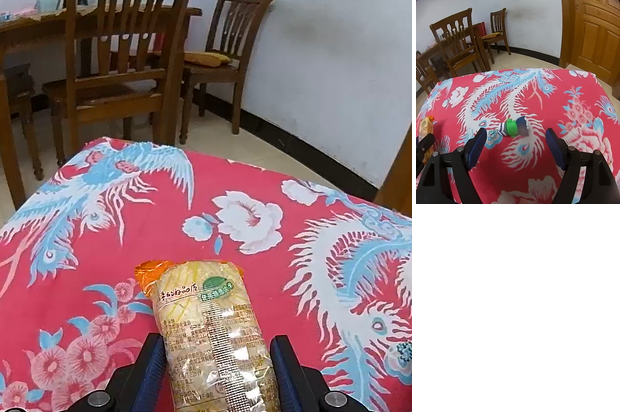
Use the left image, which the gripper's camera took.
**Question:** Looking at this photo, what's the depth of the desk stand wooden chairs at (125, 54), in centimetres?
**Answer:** From where the picture was taken, the desk stand wooden chairs at (125, 54) is about 83.6 cm away.

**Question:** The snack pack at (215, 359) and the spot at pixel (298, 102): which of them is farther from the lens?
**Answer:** Of the snack pack at (215, 359) and the spot at pixel (298, 102), the more remote from the camera is the spot at pixel (298, 102).

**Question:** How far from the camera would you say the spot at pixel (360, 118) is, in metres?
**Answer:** The spot at pixel (360, 118) lies at roughly 1.287 m from the camera.

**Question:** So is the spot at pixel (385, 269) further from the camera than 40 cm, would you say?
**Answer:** No

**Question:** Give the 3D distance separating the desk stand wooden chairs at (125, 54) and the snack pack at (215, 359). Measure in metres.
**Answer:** The distance of the desk stand wooden chairs at (125, 54) from the snack pack at (215, 359) is about 0.951 m.

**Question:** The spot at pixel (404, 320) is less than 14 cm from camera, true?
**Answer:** No

